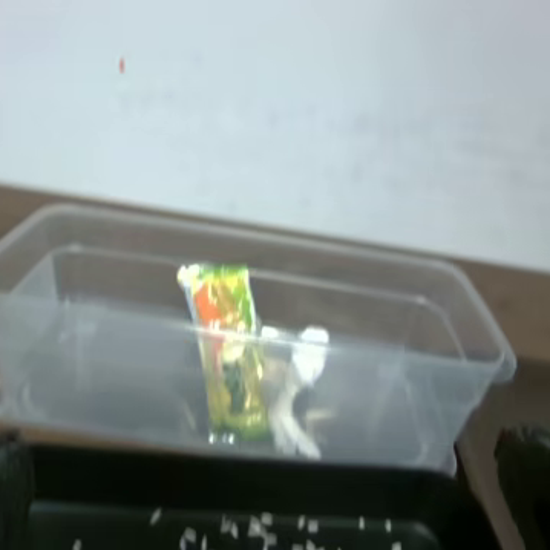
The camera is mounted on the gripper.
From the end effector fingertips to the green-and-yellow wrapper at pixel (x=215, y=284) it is 287 mm.
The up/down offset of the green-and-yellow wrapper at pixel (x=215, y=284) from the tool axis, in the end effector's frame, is 99 mm down.
